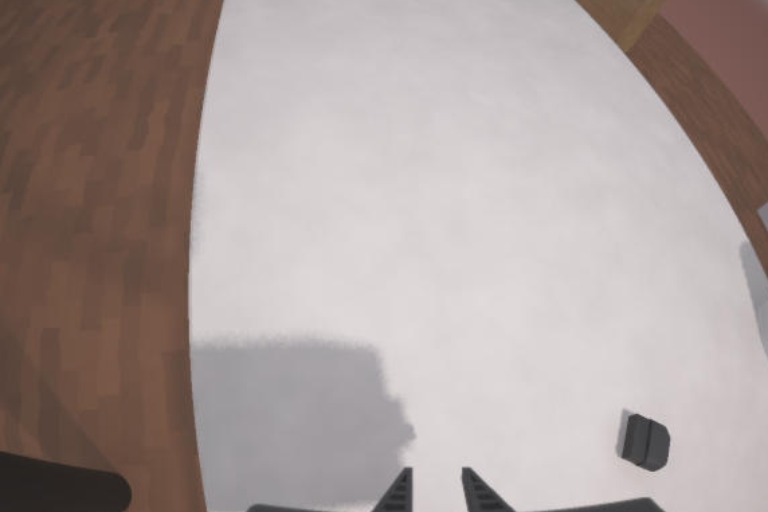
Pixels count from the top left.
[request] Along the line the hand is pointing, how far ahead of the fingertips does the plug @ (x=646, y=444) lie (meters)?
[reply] 0.058m
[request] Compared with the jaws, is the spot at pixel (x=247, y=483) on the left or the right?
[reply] left
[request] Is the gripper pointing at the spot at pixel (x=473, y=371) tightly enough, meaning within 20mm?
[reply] no
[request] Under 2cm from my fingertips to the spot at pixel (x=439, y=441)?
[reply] no
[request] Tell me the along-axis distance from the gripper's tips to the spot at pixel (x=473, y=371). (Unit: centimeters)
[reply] 6.2cm
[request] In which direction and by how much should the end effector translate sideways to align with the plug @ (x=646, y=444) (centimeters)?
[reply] right by 12.6cm
